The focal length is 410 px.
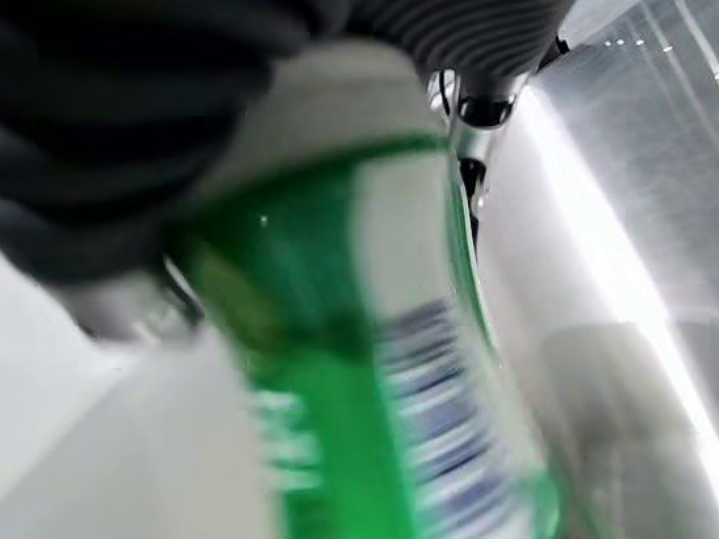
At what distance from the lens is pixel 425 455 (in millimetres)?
79

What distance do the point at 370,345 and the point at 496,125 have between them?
0.100 m

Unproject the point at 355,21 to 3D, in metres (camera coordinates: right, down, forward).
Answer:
(-0.001, -0.040, 0.069)

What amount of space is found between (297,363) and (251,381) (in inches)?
0.47

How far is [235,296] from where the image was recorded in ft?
0.255

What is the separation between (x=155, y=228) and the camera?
0.245 ft

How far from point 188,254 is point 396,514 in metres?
0.065

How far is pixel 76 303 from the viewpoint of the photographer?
8.2cm

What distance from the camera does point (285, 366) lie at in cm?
8.0

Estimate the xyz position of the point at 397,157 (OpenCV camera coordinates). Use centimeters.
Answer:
(0.7, -2.0, 7.6)

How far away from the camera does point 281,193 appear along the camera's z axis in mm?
72

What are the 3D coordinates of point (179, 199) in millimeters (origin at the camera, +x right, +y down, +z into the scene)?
(-31, -12, 72)

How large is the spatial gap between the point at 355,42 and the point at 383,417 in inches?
2.65

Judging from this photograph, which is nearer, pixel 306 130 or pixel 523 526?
pixel 306 130

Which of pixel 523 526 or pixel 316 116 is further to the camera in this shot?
pixel 523 526

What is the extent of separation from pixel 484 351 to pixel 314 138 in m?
0.067

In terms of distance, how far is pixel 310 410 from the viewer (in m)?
0.081

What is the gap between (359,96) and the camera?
7.4cm

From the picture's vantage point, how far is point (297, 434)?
0.086m
